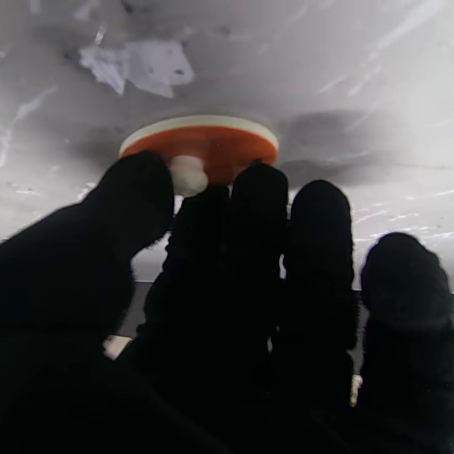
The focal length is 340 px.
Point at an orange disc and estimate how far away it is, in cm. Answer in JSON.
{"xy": [227, 140], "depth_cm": 9.7}
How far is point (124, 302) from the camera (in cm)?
6.8
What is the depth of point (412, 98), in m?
0.08
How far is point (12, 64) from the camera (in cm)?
7.7
